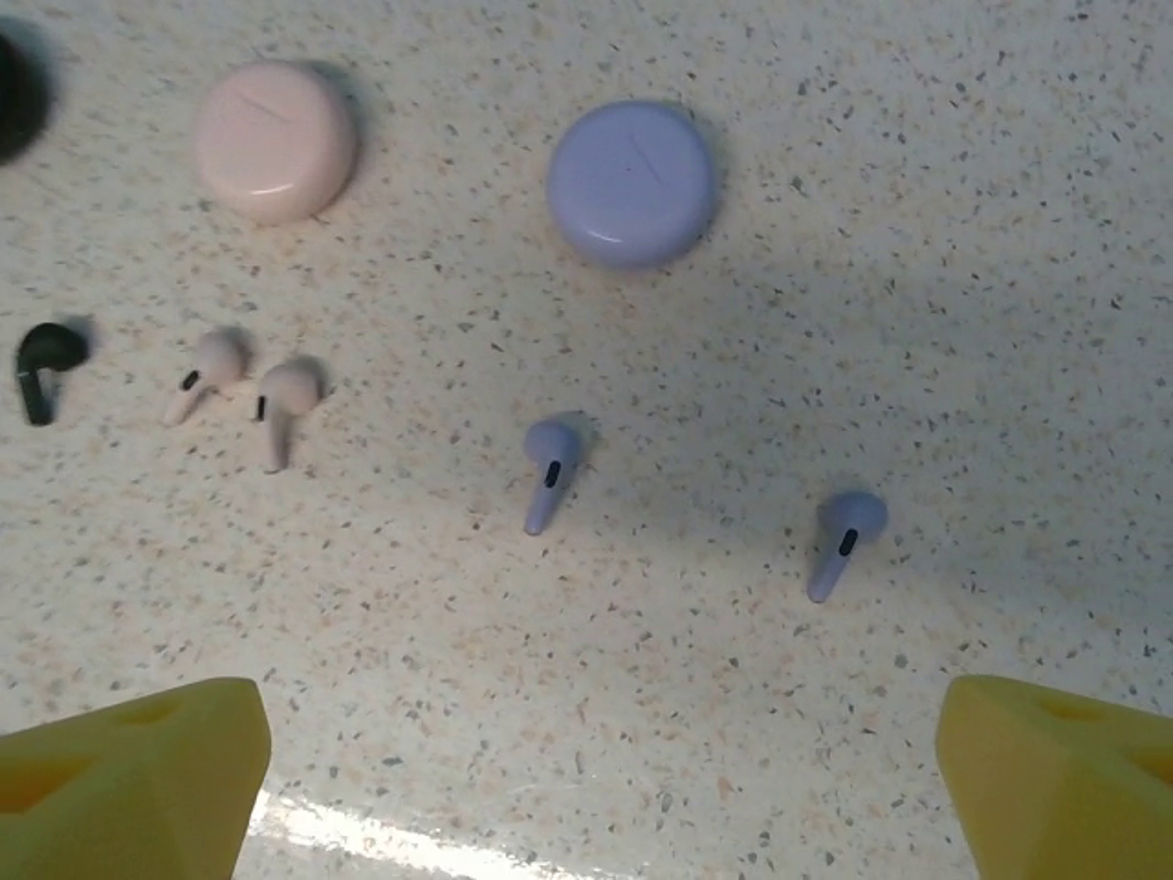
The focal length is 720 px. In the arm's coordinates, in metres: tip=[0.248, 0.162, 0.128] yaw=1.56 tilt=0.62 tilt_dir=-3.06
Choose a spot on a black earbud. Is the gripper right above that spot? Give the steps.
Black earbud: at (46, 363)
Going straight down, the gripper lands at: (627, 631)
Error right in the picture ≈ -0.180 m
Error up in the picture ≈ 0.083 m
Picture right, in the arm's axes = (cos(yaw), sin(yaw)) = (cos(1.56), sin(1.56)) = (0.011, 1.000)
Picture up, in the arm's axes = (-sin(yaw), cos(yaw)) = (-1.000, 0.011)
Move = error right · picture right + error up · picture up = -0.180 · (0.011, 1.000) + 0.083 · (-1.000, 0.011) = (-0.085, -0.179) m
Target = tip + move = (0.248, 0.162) + (-0.085, -0.179) = (0.163, -0.017) m
Distance to move = √((-0.085)² + (-0.179)²) = 0.198 m
Lined up (within 0.02 m)? 0.198 ≥ 0.02, so no
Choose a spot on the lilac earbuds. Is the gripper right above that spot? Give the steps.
Lilac earbuds: at (548, 461)
Going straight down, the gripper lands at: (627, 631)
Error right in the picture ≈ -0.022 m
Error up in the picture ≈ 0.049 m
Picture right, in the arm's axes = (cos(yaw), sin(yaw)) = (cos(1.56), sin(1.56)) = (0.011, 1.000)
Picture up, in the arm's axes = (-sin(yaw), cos(yaw)) = (-1.000, 0.011)
Move = error right · picture right + error up · picture up = -0.022 · (0.011, 1.000) + 0.049 · (-1.000, 0.011) = (-0.049, -0.021) m
Target = tip + move = (0.248, 0.162) + (-0.049, -0.021) = (0.199, 0.141) m
Distance to move = √((-0.049)² + (-0.021)²) = 0.053 m
Lined up (within 0.02 m)? 0.053 ≥ 0.02, so no
